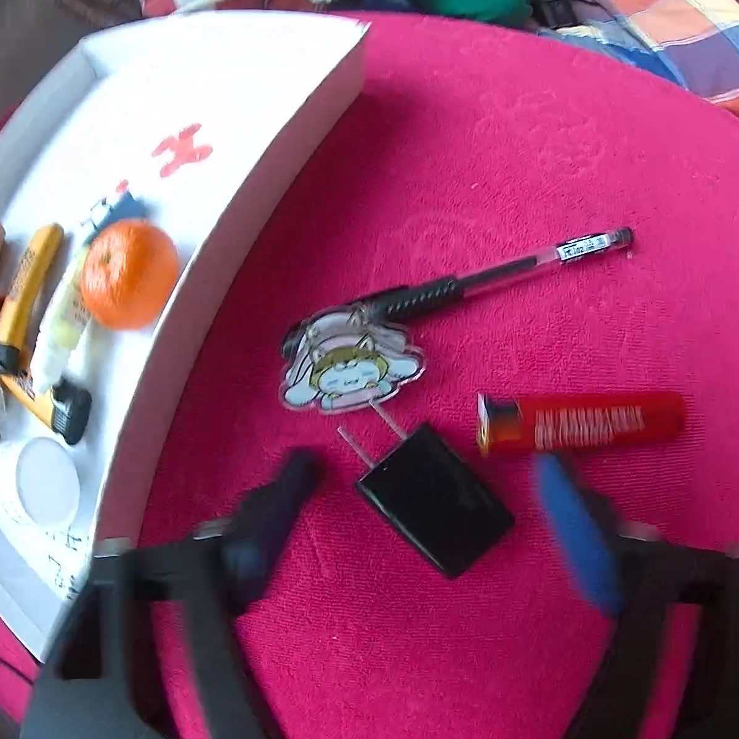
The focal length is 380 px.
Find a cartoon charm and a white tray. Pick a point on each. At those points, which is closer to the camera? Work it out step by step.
Cartoon charm: at (348, 363), depth ~ 10.7 cm
White tray: at (266, 82), depth ~ 14.5 cm
Compare the depths: 10.7 < 14.5
Closer: cartoon charm
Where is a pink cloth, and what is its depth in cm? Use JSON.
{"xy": [485, 144], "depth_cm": 14.8}
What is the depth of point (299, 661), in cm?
10.2
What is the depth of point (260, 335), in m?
0.12
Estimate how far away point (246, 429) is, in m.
0.12
